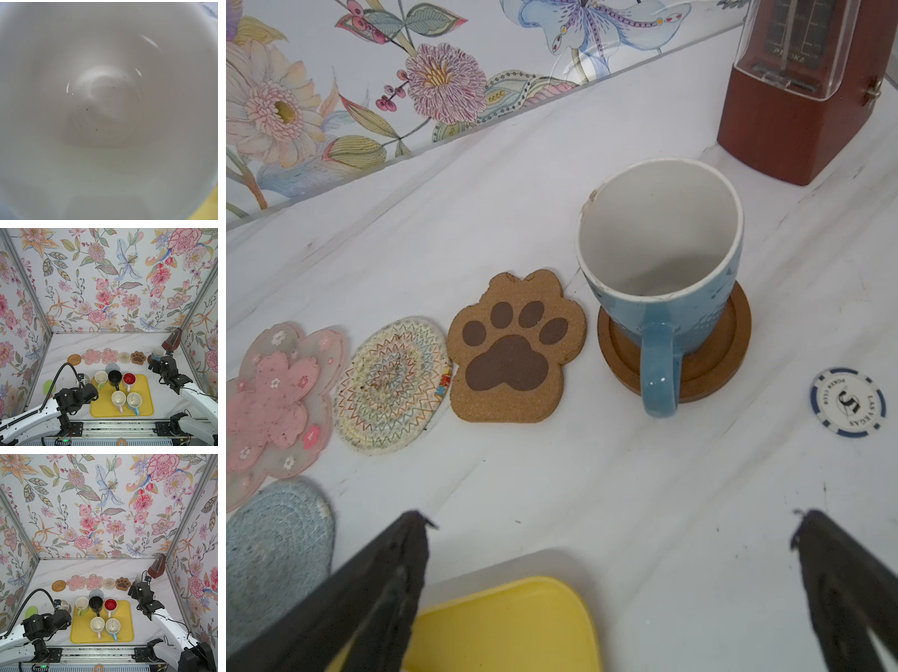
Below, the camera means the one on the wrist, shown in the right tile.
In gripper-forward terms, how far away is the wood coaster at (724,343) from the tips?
Approx. 15.8 cm.

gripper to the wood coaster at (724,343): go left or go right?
Right.

